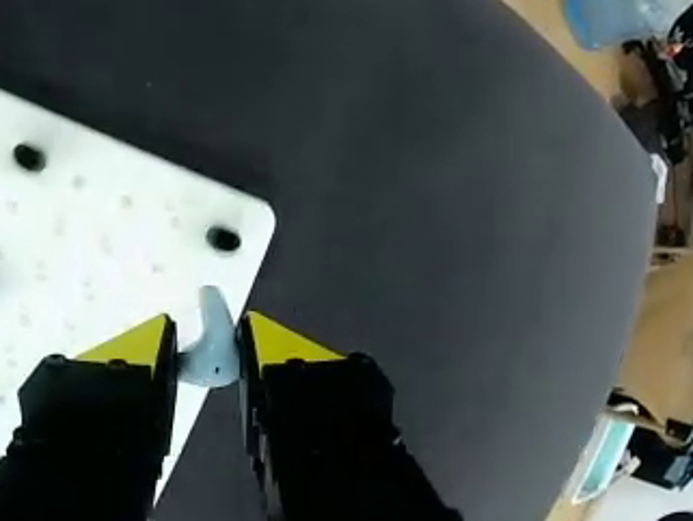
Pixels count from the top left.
depth reading for pixel x=48, y=299 (inches) = 6
estimated 3D distance, pixel x=281, y=266 to pixel x=48, y=299 (inches) = 4
sensor-to-pixel x=98, y=122 distance (inches) = 6
pixel x=480, y=476 to pixel x=98, y=65 straight line (inches) = 13
pixel x=109, y=104 to pixel x=445, y=390 dist (inches) = 9
pixel x=445, y=390 distance from viewpoint (inches) = 10
pixel x=281, y=266 camera range (inches) = 8
proximity winner pixel x=480, y=476 vs pixel x=98, y=65 = pixel x=98, y=65
